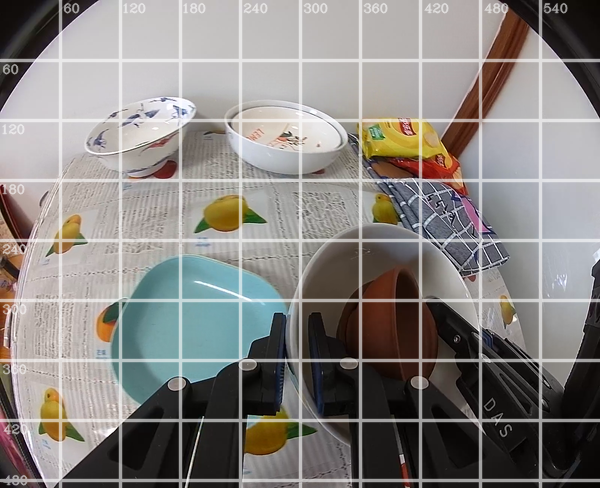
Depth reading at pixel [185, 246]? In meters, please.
About 0.240 meters.

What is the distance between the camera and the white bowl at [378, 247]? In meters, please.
About 0.133 meters.

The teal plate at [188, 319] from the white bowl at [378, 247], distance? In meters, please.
About 0.174 meters.

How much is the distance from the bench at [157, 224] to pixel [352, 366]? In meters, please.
About 0.270 meters.

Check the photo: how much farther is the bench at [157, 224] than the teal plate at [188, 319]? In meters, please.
About 0.052 meters.

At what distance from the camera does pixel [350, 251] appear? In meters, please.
About 0.126 meters.

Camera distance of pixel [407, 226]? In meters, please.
About 0.339 meters.

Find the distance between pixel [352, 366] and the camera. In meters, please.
About 0.075 meters.

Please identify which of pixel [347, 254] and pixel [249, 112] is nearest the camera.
Pixel [347, 254].

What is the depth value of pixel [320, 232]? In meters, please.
About 0.298 meters.

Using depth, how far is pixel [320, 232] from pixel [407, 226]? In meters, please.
About 0.154 meters.

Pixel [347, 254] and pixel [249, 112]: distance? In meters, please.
About 0.354 meters.

